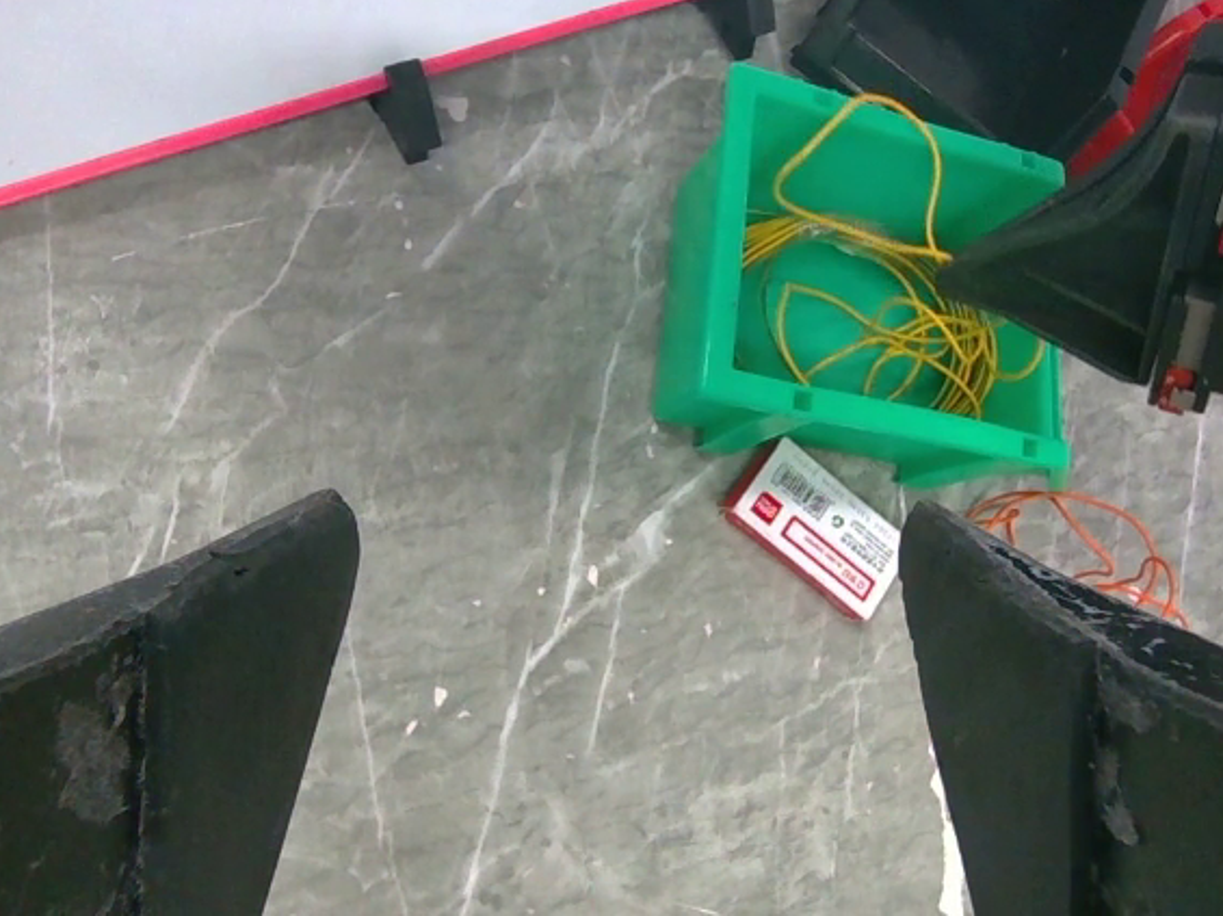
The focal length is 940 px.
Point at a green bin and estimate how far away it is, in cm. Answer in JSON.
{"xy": [864, 178], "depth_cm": 36.5}
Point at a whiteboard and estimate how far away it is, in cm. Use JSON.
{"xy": [24, 29], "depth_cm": 27.8}
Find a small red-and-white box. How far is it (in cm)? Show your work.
Location: (795, 509)
Endpoints: (790, 566), (850, 492)
Size in pixels = √((850 − 790)² + (566 − 492)²) = 95 px
Real size ≈ 3.8 cm
Distance from the camera = focal length × real size / size in pixels = 940 × 3.8 / 95 = 37.6 cm
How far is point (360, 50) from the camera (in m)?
0.325
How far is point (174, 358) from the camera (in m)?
0.313
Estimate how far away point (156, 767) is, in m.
0.091
